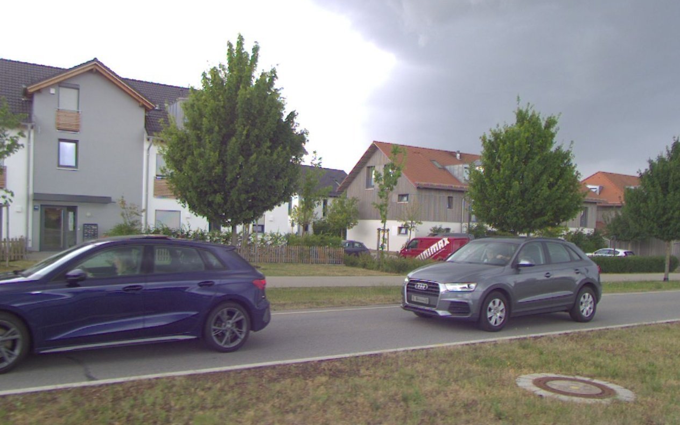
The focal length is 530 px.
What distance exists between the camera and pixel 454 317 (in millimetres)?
9984

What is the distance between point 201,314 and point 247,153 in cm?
794

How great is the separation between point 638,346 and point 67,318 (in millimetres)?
7195

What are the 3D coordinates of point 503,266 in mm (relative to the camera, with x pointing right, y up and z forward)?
(2822, -898, 9462)

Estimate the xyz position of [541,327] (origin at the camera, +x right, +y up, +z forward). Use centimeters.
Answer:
(337, -187, 918)

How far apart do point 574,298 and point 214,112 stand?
931cm

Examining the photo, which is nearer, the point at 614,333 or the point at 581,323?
the point at 614,333

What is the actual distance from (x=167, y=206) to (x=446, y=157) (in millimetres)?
33260

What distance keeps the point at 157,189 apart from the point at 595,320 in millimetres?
22909

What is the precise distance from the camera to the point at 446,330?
8.73 m

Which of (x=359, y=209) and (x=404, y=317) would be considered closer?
(x=404, y=317)

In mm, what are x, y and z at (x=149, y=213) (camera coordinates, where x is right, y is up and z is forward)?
(-10153, -21, 27458)

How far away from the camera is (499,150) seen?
21.2 metres

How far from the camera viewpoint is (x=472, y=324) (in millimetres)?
9192

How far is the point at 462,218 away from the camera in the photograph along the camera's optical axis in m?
51.0

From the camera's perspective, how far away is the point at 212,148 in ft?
44.4

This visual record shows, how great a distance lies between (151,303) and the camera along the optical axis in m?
6.08

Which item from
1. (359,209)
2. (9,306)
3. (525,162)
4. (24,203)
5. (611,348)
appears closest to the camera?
(9,306)

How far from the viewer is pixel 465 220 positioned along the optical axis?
4969cm

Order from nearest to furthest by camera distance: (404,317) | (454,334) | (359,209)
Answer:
(454,334) < (404,317) < (359,209)

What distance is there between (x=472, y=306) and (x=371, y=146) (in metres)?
44.0

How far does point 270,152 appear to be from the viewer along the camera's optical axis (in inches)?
534

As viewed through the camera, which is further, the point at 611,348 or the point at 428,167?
the point at 428,167
